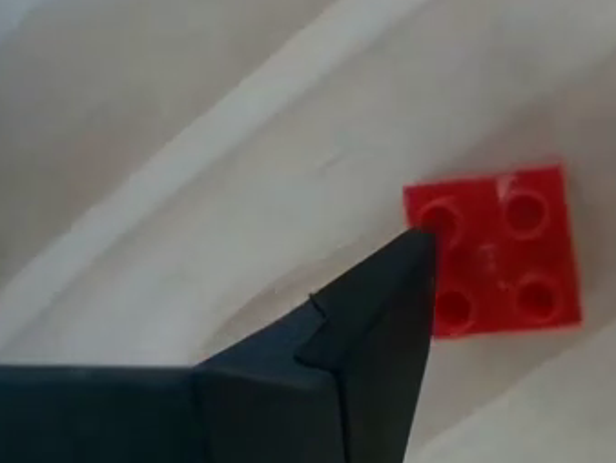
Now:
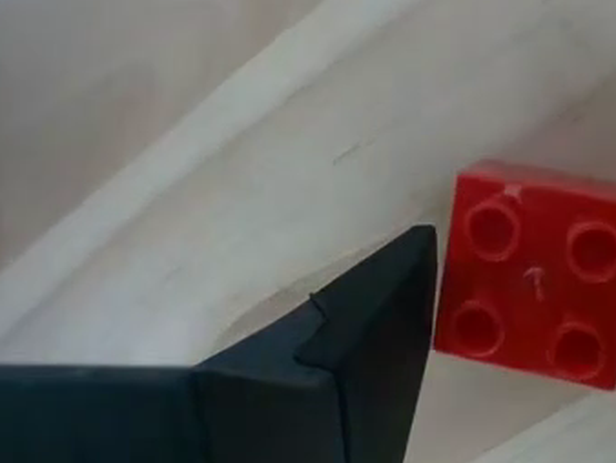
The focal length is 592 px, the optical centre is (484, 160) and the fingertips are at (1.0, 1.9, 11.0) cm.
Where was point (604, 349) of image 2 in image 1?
[557, 291]
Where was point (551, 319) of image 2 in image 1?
[508, 282]
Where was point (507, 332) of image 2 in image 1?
[477, 304]
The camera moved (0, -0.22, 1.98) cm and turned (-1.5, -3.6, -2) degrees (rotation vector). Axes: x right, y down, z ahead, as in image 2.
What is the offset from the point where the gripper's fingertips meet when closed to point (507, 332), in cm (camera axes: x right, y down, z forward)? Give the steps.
Match in image 1: (477, 304)
Lens distortion: small
Without the rotation = (477, 304) rotated by (1.5, 3.6, 2) degrees = (509, 288)
Parallax in y = 288 - 332 = -44 px
Pixels from centre = 288 - 160 = 128 px
Depth = (focal length * move down - pixels from centre * move ahead) / parallax = (592 * (-0.22) - 128 * 1.98) / (-44) = (-130.24 - 253.44) / (-44) = -383.68 / (-44) = 8.7 cm
Right of the camera = (x - centre x) * depth / focal length = (507 - 484) * 8.7 / 592 = 0.3 cm
Down from the camera = (y - centre y) * depth / focal length = (332 - 160) * 8.7 / 592 = 2.5 cm
From the fingertips = (right, down, depth) - fingertips = (0.3, 2.5, 8.7) - (1.0, 1.9, 11.0) = (-0.7, 0.6, -2.3) cm
Is that point where the fingertips would close? yes
